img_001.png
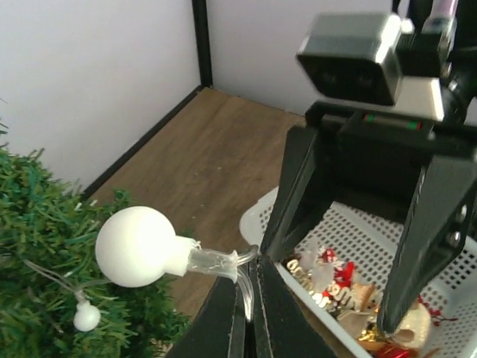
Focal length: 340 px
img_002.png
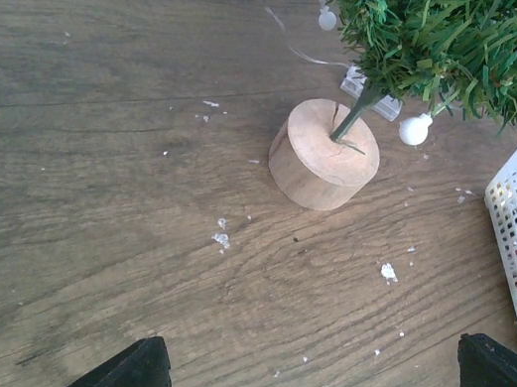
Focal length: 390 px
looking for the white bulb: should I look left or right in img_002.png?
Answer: Right.
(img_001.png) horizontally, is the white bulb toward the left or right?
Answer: Left.
